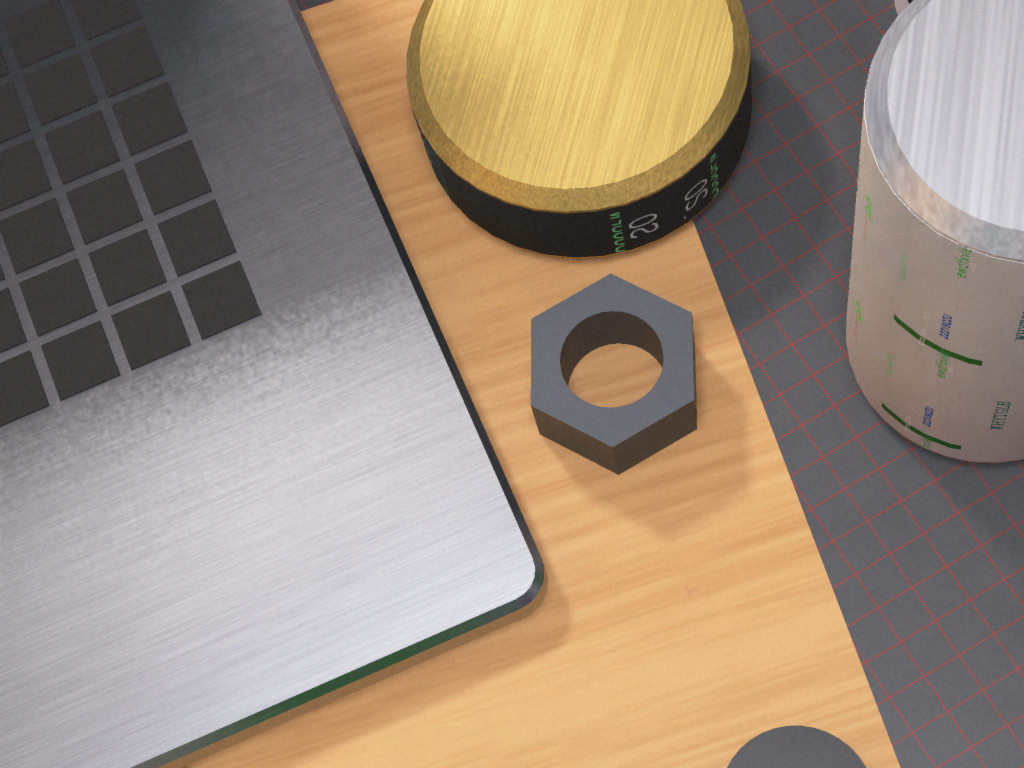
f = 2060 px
Input: What depth would a depth sensor at the camera report for the can at x=581, y=115 (centimetres)? No need to be exact. Reply in plain English.
Output: Judging by eye, the can at x=581, y=115 is 50 centimetres from the camera.
Input: Depth difference? the nut at x=595, y=328 vs. the surface at x=916, y=325. Use centimetres. No need to be exact. Reply in plain English.
Output: Relative to the camera, the nut at x=595, y=328 is deeper than the surface at x=916, y=325 by 7 centimetres.
Input: How far is it from the surface at x=629, y=759 over to the surface at x=916, y=325 (centimetres)? No need to be exact. Reply in plain English.
Output: Between the surface at x=629, y=759 and the surface at x=916, y=325, the distance is 12 centimetres.
Input: Give me the depth of the surface at x=702, y=343. Use centimetres. No need to be exact. Reply in plain English.
Output: The scene depth at the surface at x=702, y=343 is 51 centimetres.
Input: I'd like the distance from the camera to the surface at x=634, y=414. Use centimetres. No need to be exact. Reply in plain English.
Output: The camera's distance to the surface at x=634, y=414 comes out to 48 centimetres.
Input: Tell me how far into the scene the surface at x=629, y=759 sits, measured from the camera. Use centimetres. No need to be exact. Reply in plain English.
Output: From where the picture was taken, the surface at x=629, y=759 is about 47 centimetres away.
